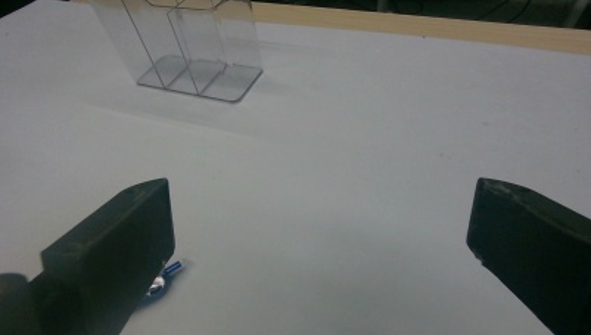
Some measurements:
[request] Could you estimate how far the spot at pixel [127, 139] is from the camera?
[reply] The spot at pixel [127, 139] sits about 27.7 cm away.
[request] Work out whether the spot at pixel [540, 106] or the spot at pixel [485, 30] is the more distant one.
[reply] The spot at pixel [485, 30] is farther.
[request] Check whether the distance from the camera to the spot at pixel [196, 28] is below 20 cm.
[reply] No
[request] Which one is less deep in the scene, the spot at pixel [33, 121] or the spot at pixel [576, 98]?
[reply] The spot at pixel [576, 98] is the nearer one.
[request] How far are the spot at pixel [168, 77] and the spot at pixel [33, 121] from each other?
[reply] Approximately 14.2 cm.
